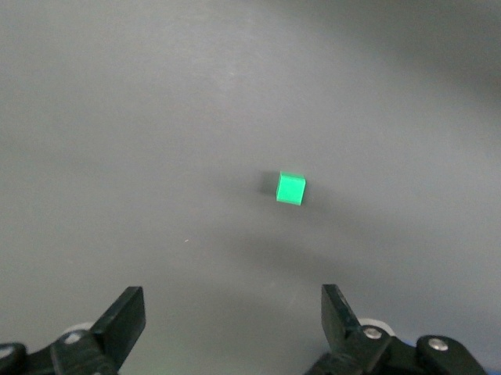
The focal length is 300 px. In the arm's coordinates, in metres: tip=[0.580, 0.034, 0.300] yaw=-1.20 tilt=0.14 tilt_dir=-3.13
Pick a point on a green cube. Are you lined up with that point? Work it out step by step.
Green cube: at (291, 183)
Going straight down, the gripper lands at: (256, 187)
Offset right in the image: about 0.053 m
Offset up in the image: about 0.007 m
Image right, in the arm's axes = (cos(yaw), sin(yaw)) = (cos(-1.20), sin(-1.20)) = (0.362, -0.932)
Image up, in the arm's axes = (-sin(yaw), cos(yaw)) = (0.932, 0.362)
Move = offset right * image right + offset up * image up = 0.053 * (0.362, -0.932) + 0.007 * (0.932, 0.362) = (0.026, -0.047) m
New position = tip + move = (0.580, 0.034) + (0.026, -0.047) = (0.606, -0.013) m
Length of the move = sqrt(0.026^2 + (-0.047)^2) = 0.054 m
Lined up (within 0.02 m)? 0.054 >= 0.02, so no
